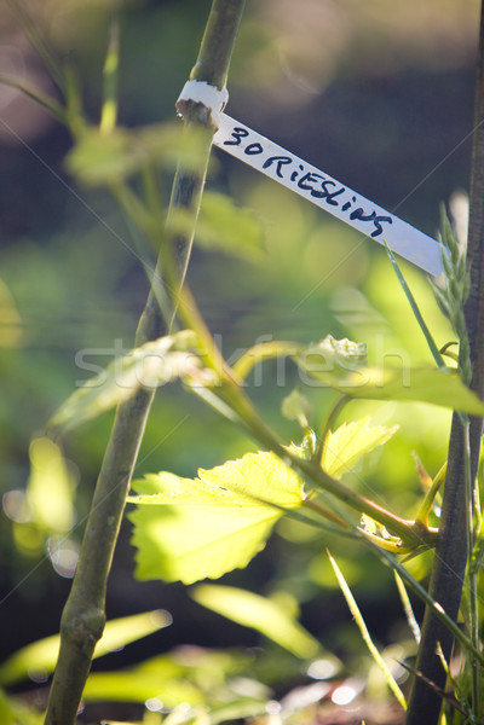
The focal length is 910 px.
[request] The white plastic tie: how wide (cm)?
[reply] 1.4
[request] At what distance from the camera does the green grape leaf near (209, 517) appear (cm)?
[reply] 32.3
